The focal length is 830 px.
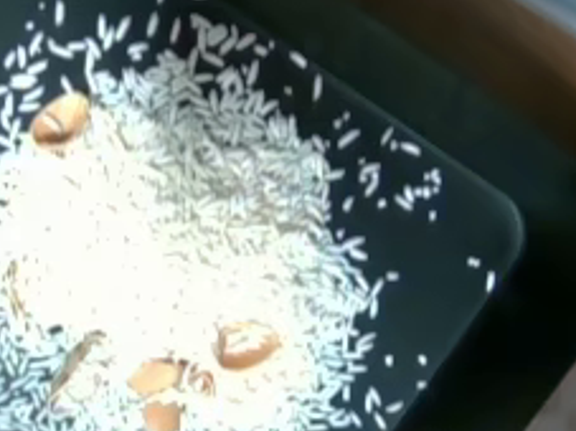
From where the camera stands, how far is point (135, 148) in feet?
0.776

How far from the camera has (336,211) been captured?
250mm

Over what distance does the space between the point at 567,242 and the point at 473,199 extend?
0.029m

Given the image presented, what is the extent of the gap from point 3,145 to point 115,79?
0.037 meters

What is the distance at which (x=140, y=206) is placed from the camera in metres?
0.238

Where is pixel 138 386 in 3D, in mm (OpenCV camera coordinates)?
(-46, 52, 243)

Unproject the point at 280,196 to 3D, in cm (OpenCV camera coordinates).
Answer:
(-0.3, -0.5, 24.6)

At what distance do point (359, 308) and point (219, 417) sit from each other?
0.054 meters

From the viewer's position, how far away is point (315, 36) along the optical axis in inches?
9.06

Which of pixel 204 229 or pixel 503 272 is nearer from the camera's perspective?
pixel 204 229

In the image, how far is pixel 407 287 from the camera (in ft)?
0.847

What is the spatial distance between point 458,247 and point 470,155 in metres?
0.029

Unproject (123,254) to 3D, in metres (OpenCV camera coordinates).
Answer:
(-0.049, 0.011, 0.238)

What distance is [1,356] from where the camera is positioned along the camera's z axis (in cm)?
23.6

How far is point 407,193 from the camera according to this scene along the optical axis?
0.255 metres

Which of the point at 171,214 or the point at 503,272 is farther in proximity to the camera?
the point at 503,272

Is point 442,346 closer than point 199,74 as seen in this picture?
No

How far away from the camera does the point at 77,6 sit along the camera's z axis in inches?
9.08

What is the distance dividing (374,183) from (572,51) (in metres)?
0.069

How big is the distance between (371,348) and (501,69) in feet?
0.296

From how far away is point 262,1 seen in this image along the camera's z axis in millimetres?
228
